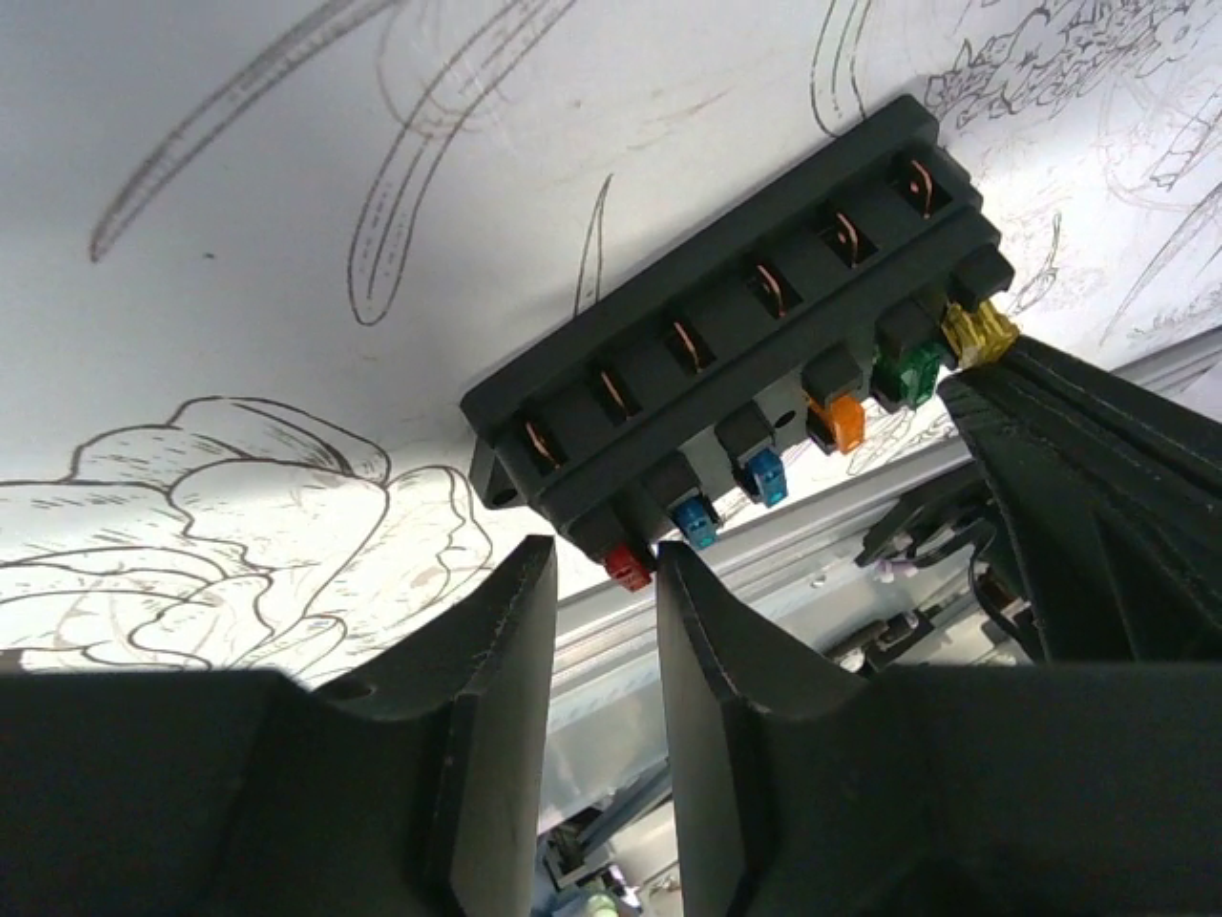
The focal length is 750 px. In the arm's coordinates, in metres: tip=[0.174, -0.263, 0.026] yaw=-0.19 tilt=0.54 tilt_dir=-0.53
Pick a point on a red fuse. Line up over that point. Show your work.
Red fuse: pixel (621, 564)
Going straight down, the gripper lands at: (530, 465)
Offset right in the image ≈ 0.002 m
Offset up in the image ≈ 0.015 m (measured in the arm's xy plane; from this camera angle, the point appears below the landing spot)
Image right, in the arm's axes = (cos(yaw), sin(yaw)) = (cos(-0.19), sin(-0.19)) = (0.982, -0.189)
Image up, in the arm's axes = (-sin(yaw), cos(yaw)) = (0.189, 0.982)
Move = offset right × image right + offset up × image up = 0.002 × (0.982, -0.189) + 0.015 × (0.189, 0.982) = (0.005, 0.014) m
New position = tip + move = (0.174, -0.263) + (0.005, 0.014) = (0.179, -0.249) m
Distance to move = √(0.005² + 0.014²) = 0.015 m
Lined up to begin with (within 0.02 m)? 0.015 < 0.02, so yes
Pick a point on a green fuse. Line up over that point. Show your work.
Green fuse: pixel (905, 381)
Going straight down, the gripper lands at: (530, 465)
Offset right in the image ≈ 0.062 m
Offset up in the image ≈ 0.028 m
Image right, in the arm's axes = (cos(yaw), sin(yaw)) = (cos(-0.19), sin(-0.19)) = (0.982, -0.189)
Image up, in the arm's axes = (-sin(yaw), cos(yaw)) = (0.189, 0.982)
Move = offset right × image right + offset up × image up = 0.062 × (0.982, -0.189) + 0.028 × (0.189, 0.982) = (0.066, 0.016) m
New position = tip + move = (0.174, -0.263) + (0.066, 0.016) = (0.240, -0.247) m
Distance to move = √(0.066² + 0.016²) = 0.068 m
Lined up to begin with (within 0.02 m)? 0.068 ≥ 0.02, so no
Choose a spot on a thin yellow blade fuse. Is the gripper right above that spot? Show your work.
Thin yellow blade fuse: pixel (982, 335)
Going straight down, the gripper lands at: (530, 465)
Offset right in the image ≈ 0.075 m
Offset up in the image ≈ 0.036 m
Image right, in the arm's axes = (cos(yaw), sin(yaw)) = (cos(-0.19), sin(-0.19)) = (0.982, -0.189)
Image up, in the arm's axes = (-sin(yaw), cos(yaw)) = (0.189, 0.982)
Move = offset right × image right + offset up × image up = 0.075 × (0.982, -0.189) + 0.036 × (0.189, 0.982) = (0.080, 0.021) m
New position = tip + move = (0.174, -0.263) + (0.080, 0.021) = (0.254, -0.242) m
Distance to move = √(0.080² + 0.021²) = 0.083 m
Lined up (within 0.02 m)? 0.083 ≥ 0.02, so no
